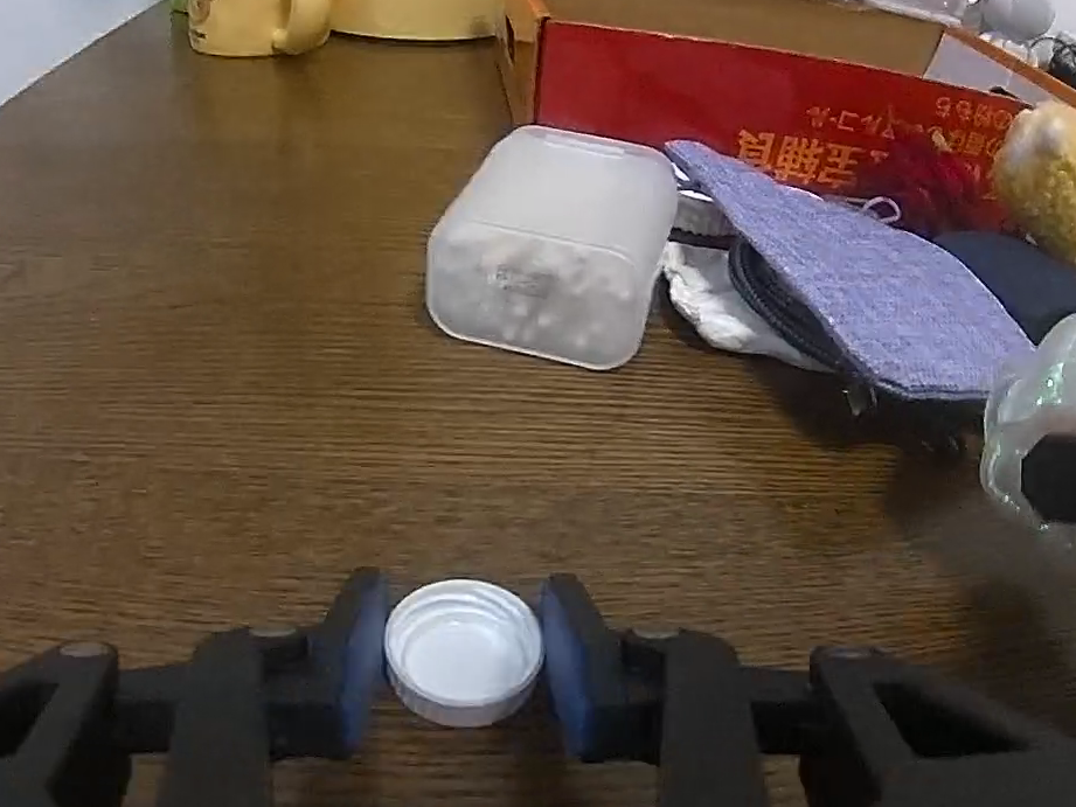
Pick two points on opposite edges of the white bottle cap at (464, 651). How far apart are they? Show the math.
Physical span ≈ 2.8 cm
Endpoints: (464, 579), (464, 728)
Span in the image = 728 - 579 = 149 px
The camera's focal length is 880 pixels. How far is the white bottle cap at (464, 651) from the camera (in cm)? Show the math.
Distance from the camera = focal length * physical span / span in the image = 880 * 2.8 / 149 = 16.5 cm
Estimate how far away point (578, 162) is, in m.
0.269
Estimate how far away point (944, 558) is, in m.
0.195
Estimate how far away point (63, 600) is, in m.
0.169
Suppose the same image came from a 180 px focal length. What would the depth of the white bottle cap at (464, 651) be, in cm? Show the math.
Distance from the camera = focal length * physical span / span in the image = 180 * 2.8 / 149 = 3.4 cm
